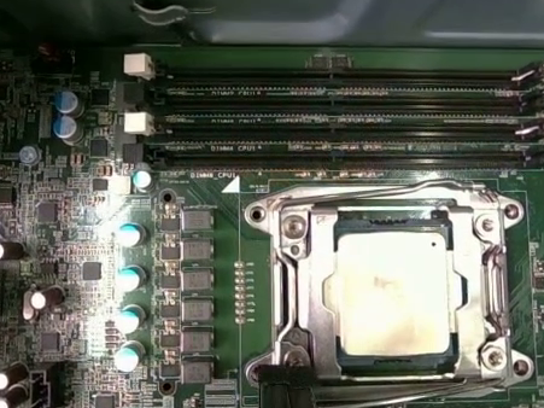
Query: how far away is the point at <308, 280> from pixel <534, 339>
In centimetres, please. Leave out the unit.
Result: 8.7
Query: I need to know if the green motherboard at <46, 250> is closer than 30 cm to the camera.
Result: Yep.
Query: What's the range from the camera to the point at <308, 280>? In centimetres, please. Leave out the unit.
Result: 16.7
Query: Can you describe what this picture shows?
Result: This is a view of a green computer motherboard with a processor seated in a silvery metal socket frame at the lower right. Long, dark memory slots run across the upper part, and many small electronic components crowd the left side. A dark case wall runs along the top edge.
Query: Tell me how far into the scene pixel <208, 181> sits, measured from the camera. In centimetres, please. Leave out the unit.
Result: 17.2
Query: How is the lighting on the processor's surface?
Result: The light is bright enough to leave a washed-out glare on its metal top.
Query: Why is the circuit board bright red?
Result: It isn't red; the board is green.
